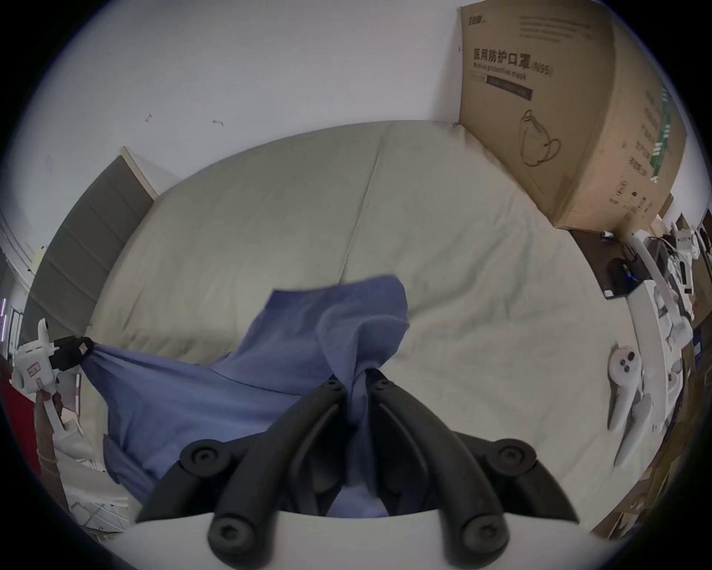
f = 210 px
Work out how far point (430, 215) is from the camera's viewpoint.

Approx. 0.31 meters

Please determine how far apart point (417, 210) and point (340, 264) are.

Approx. 0.16 meters

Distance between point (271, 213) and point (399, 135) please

Approx. 0.43 meters

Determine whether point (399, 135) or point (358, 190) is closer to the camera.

Point (358, 190)

